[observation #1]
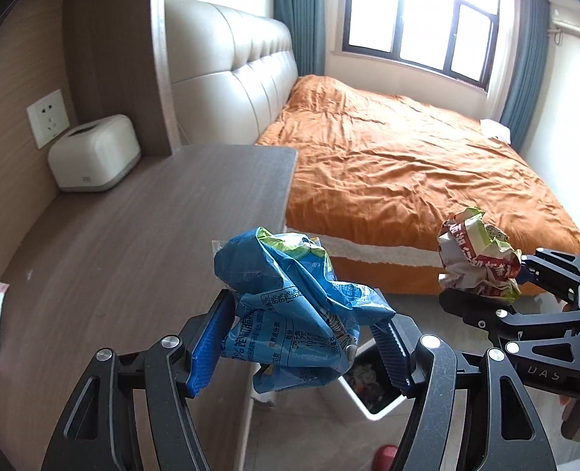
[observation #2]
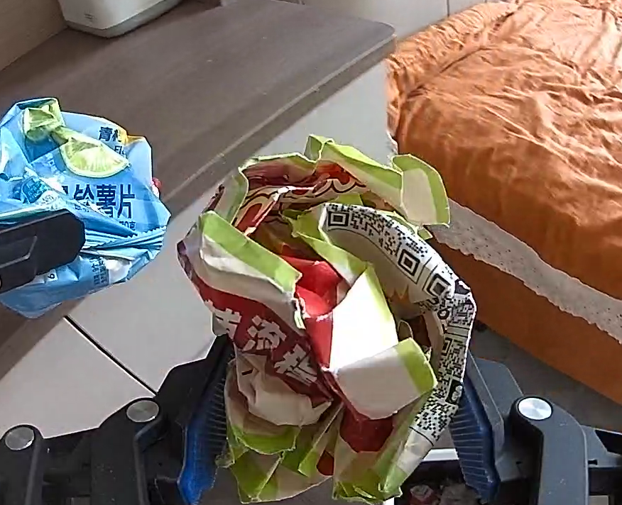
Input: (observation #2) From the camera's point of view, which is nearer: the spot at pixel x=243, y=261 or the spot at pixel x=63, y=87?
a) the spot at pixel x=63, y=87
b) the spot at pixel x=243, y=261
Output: b
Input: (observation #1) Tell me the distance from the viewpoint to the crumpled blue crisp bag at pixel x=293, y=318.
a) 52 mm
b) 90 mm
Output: b
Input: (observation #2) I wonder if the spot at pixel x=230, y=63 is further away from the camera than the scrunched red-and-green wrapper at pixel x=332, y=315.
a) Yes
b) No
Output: a
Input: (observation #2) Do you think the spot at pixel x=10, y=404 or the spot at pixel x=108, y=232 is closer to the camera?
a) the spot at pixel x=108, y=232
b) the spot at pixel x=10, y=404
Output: a
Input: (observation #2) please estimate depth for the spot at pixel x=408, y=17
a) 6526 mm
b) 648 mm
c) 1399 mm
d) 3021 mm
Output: b
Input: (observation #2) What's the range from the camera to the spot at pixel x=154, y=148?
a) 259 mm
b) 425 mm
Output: a
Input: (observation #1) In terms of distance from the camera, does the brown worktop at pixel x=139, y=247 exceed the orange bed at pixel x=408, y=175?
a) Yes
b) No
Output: b
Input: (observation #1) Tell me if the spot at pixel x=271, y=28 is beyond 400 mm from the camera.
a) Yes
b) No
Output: a
